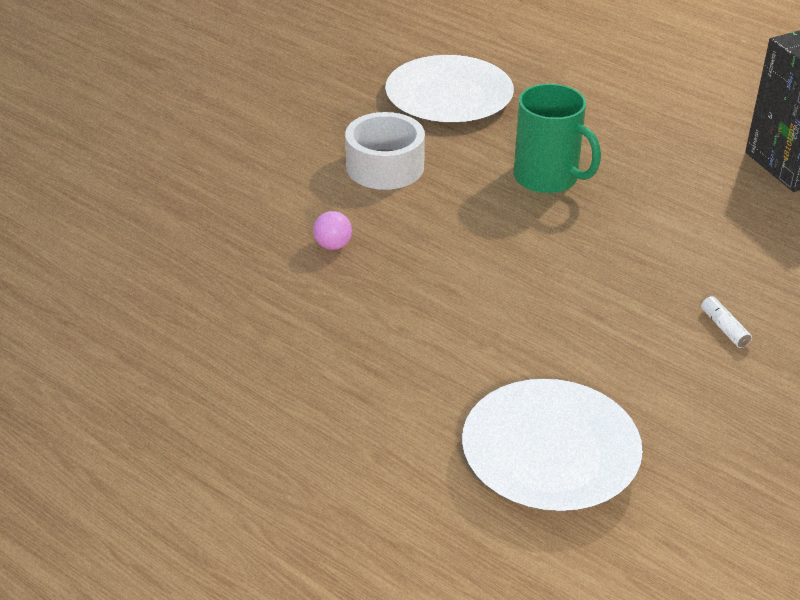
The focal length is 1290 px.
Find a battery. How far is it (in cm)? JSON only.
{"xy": [726, 322], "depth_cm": 132.6}
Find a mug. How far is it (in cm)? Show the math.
Position in the image: (552, 139)
Endpoints: (555, 192), (563, 85)
Span in the image = sqrt((563 - 555)**2 + (192 - 85)**2) = 107 px
Real span ~ 12.6 cm
Depth = focal length * real span / span in the image = 1290 * 12.6 / 107 = 151.9 cm
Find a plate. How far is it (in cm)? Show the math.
Position in the image: (449, 88)
Endpoints: (386, 88), (513, 88)
Span in the image = 513 - 386 = 127 px
Real span ~ 16.5 cm
Depth = focal length * real span / span in the image = 1290 * 16.5 / 127 = 167.6 cm
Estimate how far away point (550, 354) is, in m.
1.312
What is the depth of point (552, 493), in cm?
116.4
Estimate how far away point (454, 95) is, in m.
1.683
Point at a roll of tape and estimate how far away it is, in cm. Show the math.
Position in the image: (382, 138)
Endpoints: (346, 151), (423, 151)
Span in the image = 423 - 346 = 77 px
Real span ~ 9.1 cm
Depth = focal length * real span / span in the image = 1290 * 9.1 / 77 = 152.5 cm
